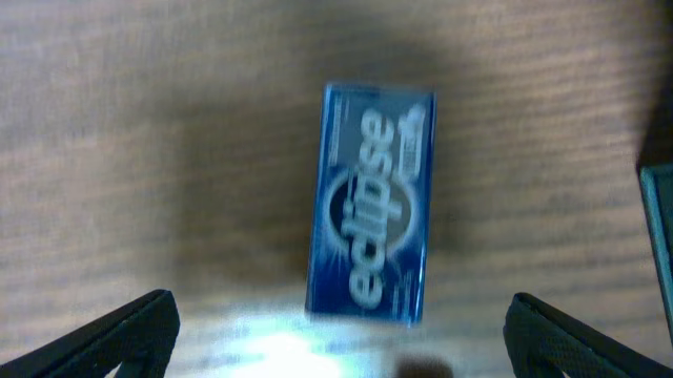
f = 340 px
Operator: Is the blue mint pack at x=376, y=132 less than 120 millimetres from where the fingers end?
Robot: yes
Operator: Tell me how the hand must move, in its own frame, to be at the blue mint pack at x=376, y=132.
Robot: right 13 millimetres / up 40 millimetres / forward 38 millimetres
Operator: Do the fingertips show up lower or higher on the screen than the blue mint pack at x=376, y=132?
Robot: lower
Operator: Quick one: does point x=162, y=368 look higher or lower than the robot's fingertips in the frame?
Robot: lower
